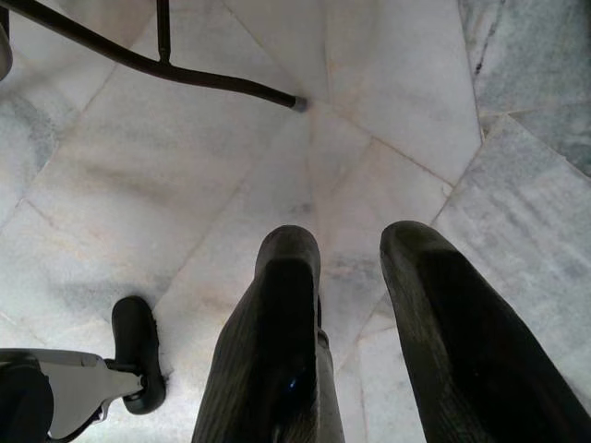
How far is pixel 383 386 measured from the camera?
2.071ft

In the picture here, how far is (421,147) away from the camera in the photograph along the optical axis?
2.141 feet

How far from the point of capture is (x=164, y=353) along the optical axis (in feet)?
2.10

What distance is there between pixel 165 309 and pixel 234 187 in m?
0.24

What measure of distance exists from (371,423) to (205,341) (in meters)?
0.31

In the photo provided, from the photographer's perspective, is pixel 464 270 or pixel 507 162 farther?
pixel 507 162

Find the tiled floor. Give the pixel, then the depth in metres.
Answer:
[139, 166], 0.662 metres

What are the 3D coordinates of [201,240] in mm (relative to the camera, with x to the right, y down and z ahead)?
(-162, 37, 649)

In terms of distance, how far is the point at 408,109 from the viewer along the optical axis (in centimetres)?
65.7

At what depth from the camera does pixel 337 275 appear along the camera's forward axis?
0.64m

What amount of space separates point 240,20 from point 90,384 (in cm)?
61.7

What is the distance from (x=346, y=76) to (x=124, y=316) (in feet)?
1.85

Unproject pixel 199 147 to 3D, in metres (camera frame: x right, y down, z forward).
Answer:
(-0.170, -0.127, 0.660)

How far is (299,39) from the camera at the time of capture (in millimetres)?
669

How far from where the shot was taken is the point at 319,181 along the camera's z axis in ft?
2.13

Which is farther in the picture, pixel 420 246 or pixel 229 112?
pixel 229 112

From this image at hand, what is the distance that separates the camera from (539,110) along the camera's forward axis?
65.5 centimetres
